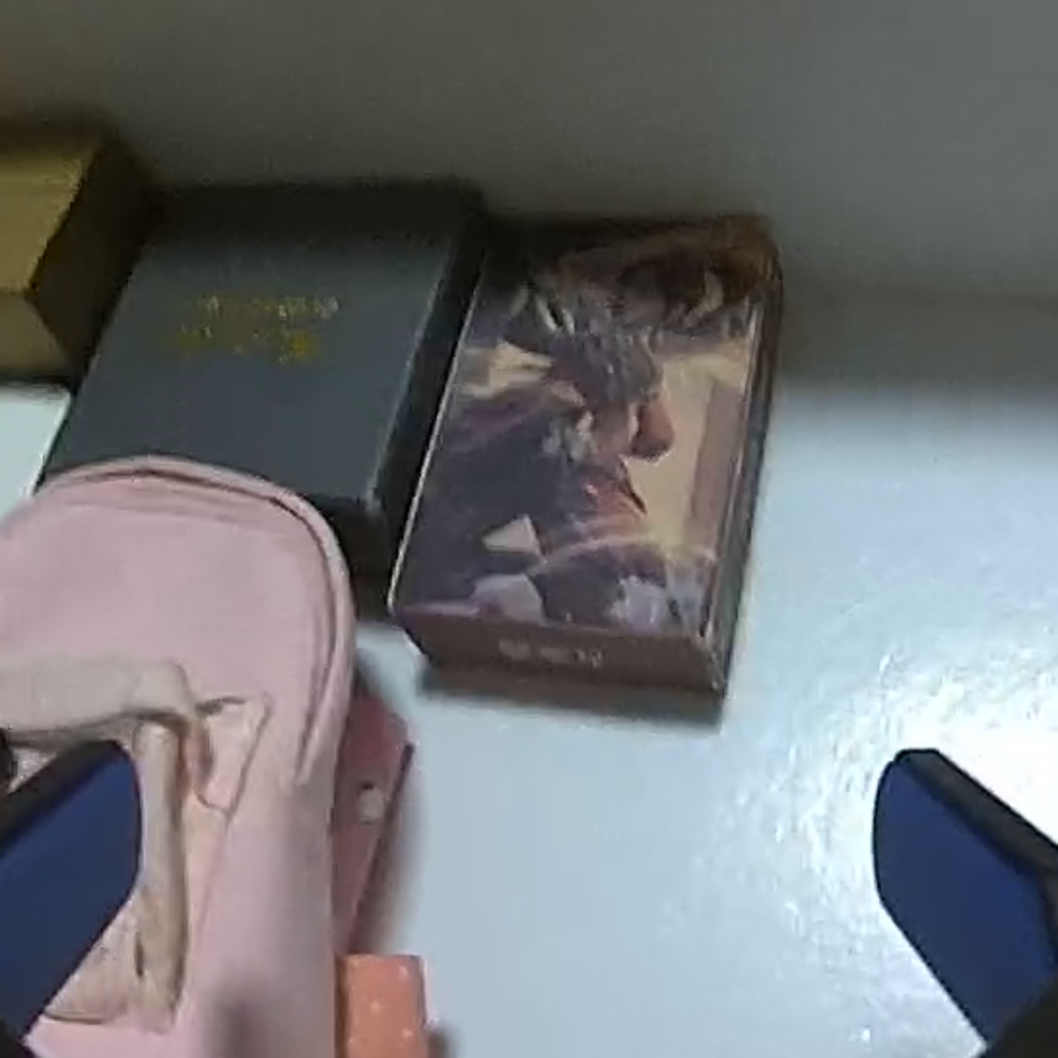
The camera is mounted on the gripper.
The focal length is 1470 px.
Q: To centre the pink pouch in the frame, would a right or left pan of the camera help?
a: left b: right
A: a
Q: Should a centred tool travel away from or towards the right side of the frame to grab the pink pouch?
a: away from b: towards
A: a
